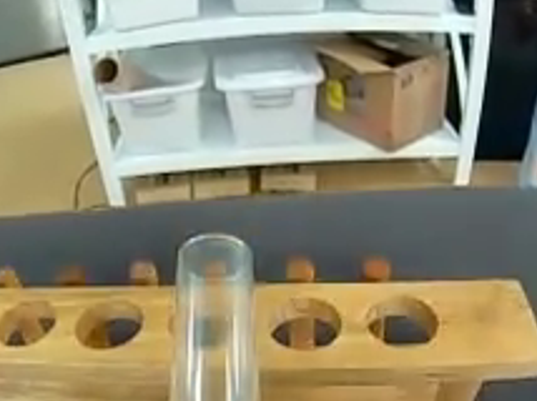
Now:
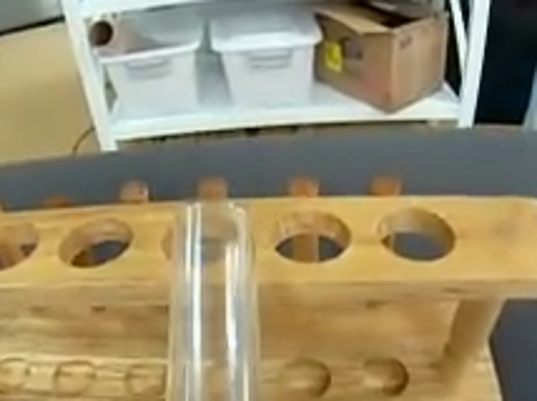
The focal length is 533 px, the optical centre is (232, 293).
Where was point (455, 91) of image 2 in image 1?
[455, 129]
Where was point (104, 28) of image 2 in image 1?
[109, 66]
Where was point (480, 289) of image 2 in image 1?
[460, 373]
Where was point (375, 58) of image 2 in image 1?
[376, 98]
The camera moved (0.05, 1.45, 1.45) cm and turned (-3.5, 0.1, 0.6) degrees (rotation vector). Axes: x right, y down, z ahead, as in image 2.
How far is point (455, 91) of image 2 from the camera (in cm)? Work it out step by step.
In image 1: (455, 129)
Lens distortion: too large to triangulate
Depth by eye: about 159.5 cm
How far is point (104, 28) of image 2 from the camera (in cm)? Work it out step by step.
In image 1: (109, 66)
Lens distortion: too large to triangulate
Depth by eye: about 127.9 cm
